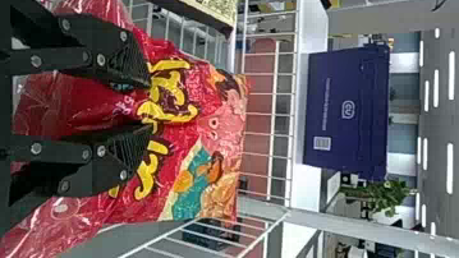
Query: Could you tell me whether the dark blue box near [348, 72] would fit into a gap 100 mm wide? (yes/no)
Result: no
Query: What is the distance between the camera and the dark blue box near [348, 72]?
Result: approximately 1145 mm
